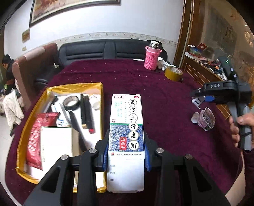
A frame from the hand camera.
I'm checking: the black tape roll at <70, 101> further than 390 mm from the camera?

No

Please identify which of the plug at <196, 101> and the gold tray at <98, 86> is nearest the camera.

The plug

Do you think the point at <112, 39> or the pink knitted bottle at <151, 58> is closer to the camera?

The pink knitted bottle at <151, 58>

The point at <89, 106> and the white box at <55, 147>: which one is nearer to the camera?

The white box at <55, 147>

